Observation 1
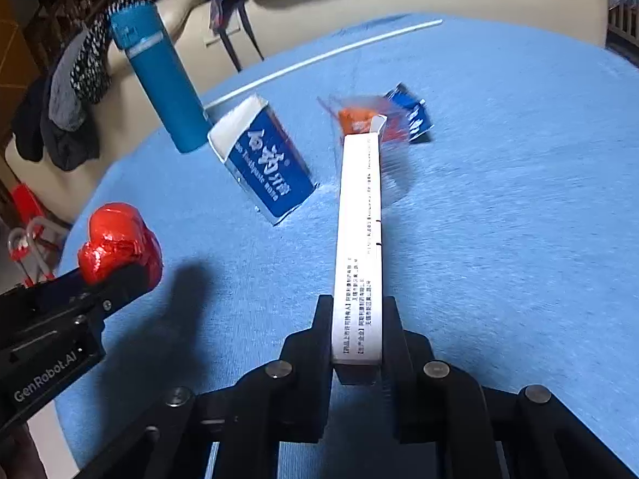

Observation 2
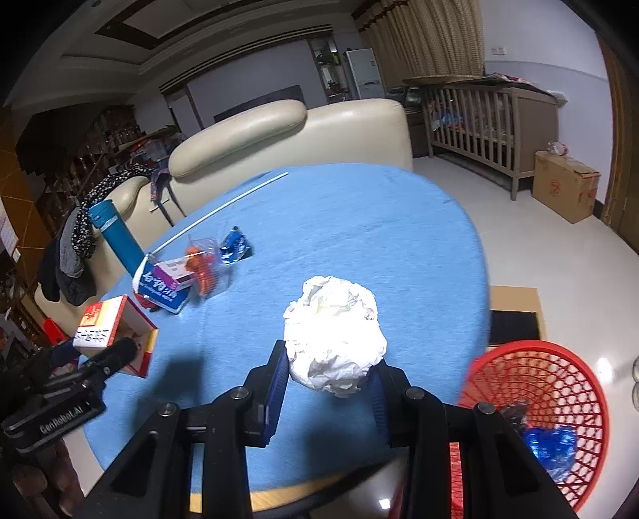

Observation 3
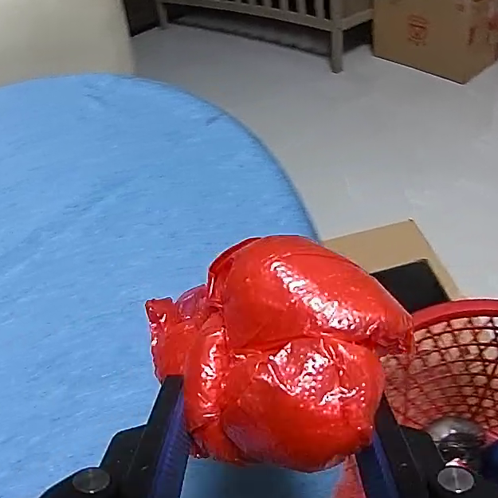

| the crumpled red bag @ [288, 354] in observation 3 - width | 5.2cm |
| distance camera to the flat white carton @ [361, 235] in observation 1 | 11.6cm |
